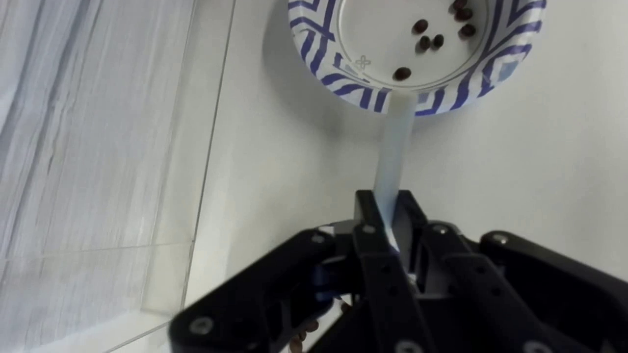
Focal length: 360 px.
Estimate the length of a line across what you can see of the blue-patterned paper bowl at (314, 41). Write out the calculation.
Actual size ≈ 12.9 cm
Edges: (301, 58), (524, 58)
Apparent size = 524 - 301 = 223 px
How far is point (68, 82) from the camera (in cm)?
17.6
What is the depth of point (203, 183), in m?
0.263
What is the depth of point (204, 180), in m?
0.264
